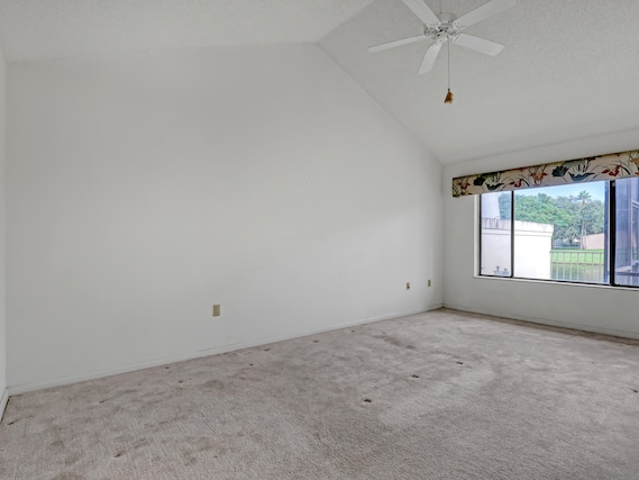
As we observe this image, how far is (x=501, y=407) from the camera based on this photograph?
7.74 feet

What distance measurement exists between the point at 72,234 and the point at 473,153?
15.2 ft

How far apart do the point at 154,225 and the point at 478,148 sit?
405 centimetres

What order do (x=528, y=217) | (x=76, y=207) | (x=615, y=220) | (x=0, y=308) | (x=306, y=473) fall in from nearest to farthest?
(x=306, y=473) → (x=0, y=308) → (x=76, y=207) → (x=615, y=220) → (x=528, y=217)

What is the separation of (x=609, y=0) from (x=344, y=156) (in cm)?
265

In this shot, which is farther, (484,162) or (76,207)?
(484,162)

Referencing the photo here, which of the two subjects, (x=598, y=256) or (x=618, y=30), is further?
(x=598, y=256)

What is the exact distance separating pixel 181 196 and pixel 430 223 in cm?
351

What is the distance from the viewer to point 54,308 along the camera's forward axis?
281 centimetres

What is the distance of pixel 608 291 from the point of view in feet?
13.4

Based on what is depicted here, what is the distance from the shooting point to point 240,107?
12.2ft

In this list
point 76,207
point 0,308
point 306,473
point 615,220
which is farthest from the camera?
point 615,220

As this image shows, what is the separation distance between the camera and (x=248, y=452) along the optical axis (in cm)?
193

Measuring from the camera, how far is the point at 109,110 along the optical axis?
3.02 metres

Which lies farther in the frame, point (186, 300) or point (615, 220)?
point (615, 220)

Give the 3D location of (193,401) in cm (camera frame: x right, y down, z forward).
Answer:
(-81, 104, 253)

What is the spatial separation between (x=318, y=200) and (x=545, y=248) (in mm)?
3025

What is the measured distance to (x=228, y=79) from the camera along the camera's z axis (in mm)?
3625

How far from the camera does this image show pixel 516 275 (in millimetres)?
5035

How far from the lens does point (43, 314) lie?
2768 millimetres

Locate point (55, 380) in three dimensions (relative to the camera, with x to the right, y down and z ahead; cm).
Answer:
(-186, 99, 281)

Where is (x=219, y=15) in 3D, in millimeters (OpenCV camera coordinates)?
(-748, -1688, 2945)

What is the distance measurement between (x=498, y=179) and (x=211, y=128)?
3.57 metres
